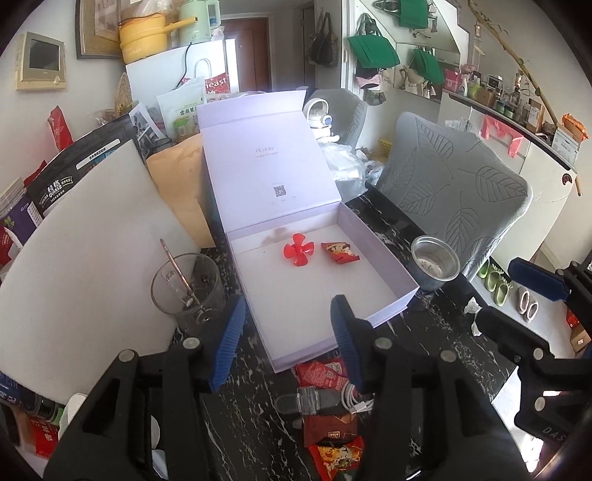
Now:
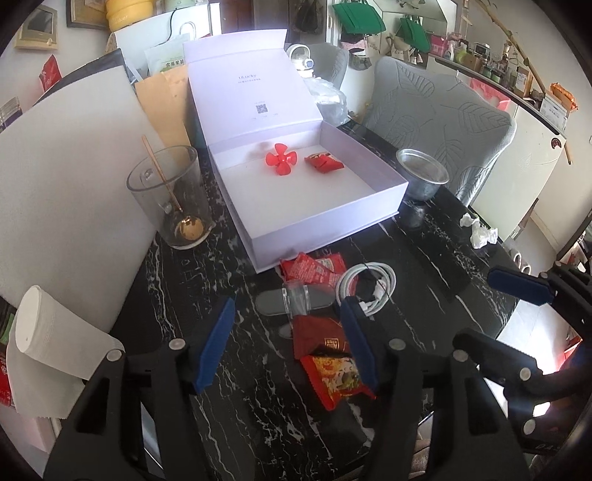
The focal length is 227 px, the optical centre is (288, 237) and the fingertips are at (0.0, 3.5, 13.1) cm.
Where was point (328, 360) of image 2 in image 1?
[329, 449]
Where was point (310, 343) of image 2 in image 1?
[317, 436]
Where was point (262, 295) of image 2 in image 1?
[280, 398]
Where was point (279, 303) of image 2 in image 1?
[294, 404]
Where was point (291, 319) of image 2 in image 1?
[302, 415]
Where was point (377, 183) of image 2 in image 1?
[391, 281]
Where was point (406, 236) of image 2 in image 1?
[410, 333]
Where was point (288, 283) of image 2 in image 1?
[302, 389]
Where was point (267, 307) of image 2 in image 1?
[284, 407]
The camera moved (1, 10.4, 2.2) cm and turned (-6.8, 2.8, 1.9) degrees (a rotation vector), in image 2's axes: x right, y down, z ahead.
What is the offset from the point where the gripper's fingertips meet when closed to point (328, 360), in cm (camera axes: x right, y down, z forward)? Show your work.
Same point in image 1: (329, 449)
Lens distortion: too large to triangulate
Depth by eye ≈ 16.6 cm
Right of the camera ≈ 3.3 cm
Down from the camera ≈ 10.1 cm
From the fingertips = (right, down, depth) − fingertips = (3.3, 10.1, 16.6) − (0.0, 3.5, 13.1) = (3.3, 6.6, 3.5) cm
Would the fingertips close on that exact spot? no
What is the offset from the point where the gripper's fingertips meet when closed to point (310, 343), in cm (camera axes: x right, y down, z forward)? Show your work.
Same point in image 1: (317, 436)
Lens distortion: too large to triangulate
Depth by eye ≈ 18.1 cm
Right of the camera ≈ 1.9 cm
Down from the camera ≈ 9.1 cm
From the fingertips = (right, down, depth) − fingertips = (1.9, 9.1, 18.1) − (0.0, 3.5, 13.1) = (1.9, 5.6, 5.0) cm
Would the fingertips close on that exact spot? no
